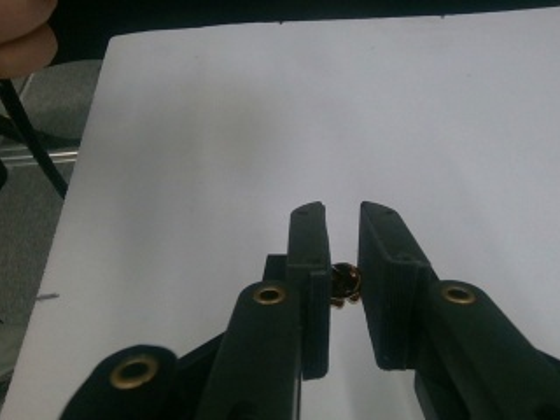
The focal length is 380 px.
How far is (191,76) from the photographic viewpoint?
25.5cm

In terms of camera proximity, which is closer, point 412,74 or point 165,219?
point 165,219

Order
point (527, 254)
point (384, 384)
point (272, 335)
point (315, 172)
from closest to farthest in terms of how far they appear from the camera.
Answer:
point (272, 335), point (384, 384), point (527, 254), point (315, 172)

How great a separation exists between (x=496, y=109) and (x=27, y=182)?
4.322ft

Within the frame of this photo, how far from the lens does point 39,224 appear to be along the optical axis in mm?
1093

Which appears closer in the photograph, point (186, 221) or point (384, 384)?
point (384, 384)

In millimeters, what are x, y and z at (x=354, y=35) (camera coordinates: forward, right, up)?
(280, 56, 130)

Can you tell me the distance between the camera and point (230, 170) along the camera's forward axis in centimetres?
20.2

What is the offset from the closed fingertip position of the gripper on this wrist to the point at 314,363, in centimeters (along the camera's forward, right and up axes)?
(-3.4, -0.8, -2.3)

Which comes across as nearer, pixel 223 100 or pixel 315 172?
pixel 315 172

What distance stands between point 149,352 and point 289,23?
11.35 inches

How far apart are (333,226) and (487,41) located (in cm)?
20.8

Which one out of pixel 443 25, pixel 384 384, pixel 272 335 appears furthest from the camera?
pixel 443 25

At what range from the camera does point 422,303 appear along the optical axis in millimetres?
71

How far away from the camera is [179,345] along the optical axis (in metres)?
0.147

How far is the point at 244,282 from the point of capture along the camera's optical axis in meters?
0.162

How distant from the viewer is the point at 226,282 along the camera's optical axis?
0.163m

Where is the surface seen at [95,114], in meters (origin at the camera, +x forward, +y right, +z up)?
(0.236, -0.112, 0.058)

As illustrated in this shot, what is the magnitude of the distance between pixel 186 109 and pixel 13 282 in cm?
100.2

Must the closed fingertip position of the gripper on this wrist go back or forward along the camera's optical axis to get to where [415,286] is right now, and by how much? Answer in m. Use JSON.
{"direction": "back", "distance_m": 0.039}

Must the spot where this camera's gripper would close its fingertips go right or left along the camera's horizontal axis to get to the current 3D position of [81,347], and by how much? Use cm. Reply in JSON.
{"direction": "left", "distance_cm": 9.1}

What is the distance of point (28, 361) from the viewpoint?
0.147m

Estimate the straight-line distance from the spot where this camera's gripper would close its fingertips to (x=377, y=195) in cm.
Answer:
8.5

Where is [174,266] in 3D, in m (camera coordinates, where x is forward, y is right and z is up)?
(0.169, -0.046, -0.025)

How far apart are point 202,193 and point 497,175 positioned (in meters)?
0.154

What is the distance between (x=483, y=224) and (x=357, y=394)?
100 millimetres

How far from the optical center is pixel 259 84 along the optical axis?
0.809 ft
